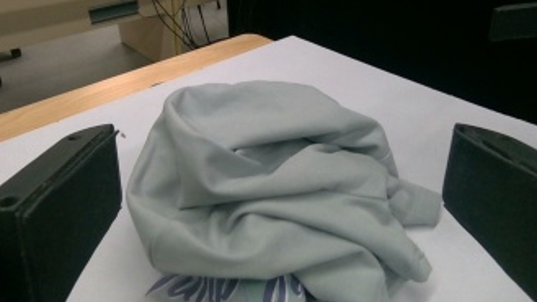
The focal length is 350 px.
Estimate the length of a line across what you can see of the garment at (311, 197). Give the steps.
Physical size ≈ 23.2 cm
Opposite edges: (140, 156), (427, 225)
Size in the image = sqrt((427 - 140)^2 + (225 - 156)^2) = 295 px
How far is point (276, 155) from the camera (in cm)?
24.1
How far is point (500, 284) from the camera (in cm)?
23.8
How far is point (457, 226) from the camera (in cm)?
28.1
